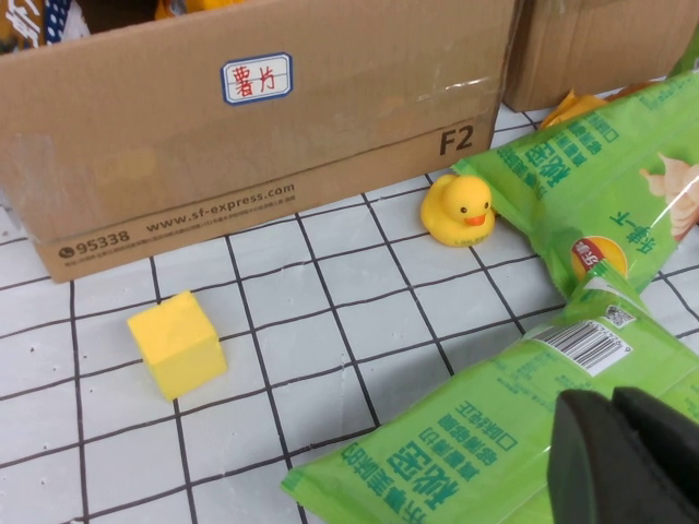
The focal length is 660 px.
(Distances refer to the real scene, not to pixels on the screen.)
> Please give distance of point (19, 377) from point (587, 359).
0.292 metres
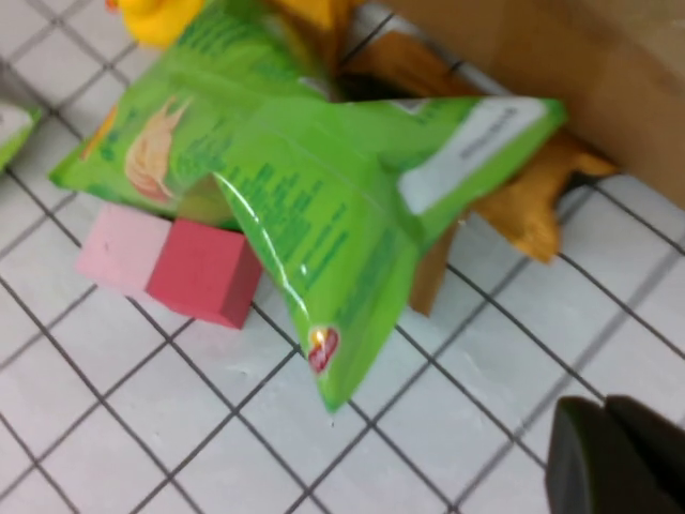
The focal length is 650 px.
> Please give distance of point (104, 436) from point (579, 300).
0.233 metres
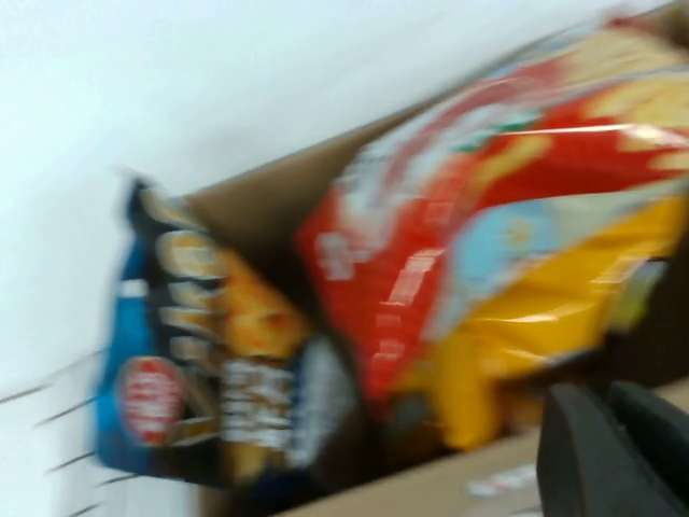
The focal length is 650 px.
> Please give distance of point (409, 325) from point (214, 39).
0.211 metres
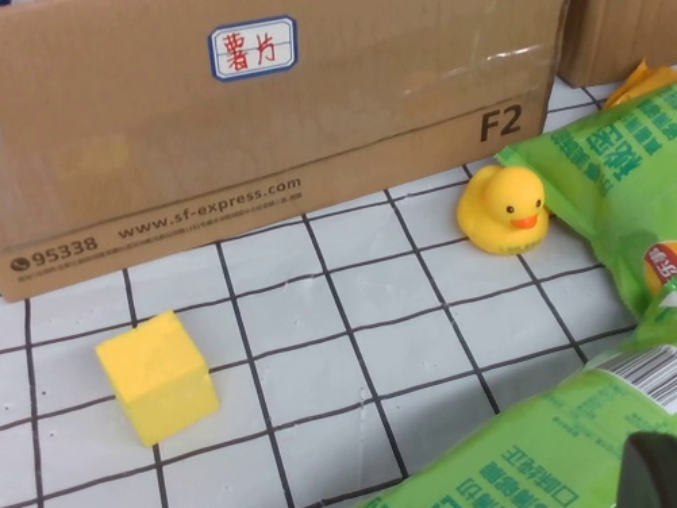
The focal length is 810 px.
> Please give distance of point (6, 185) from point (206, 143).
0.086 metres
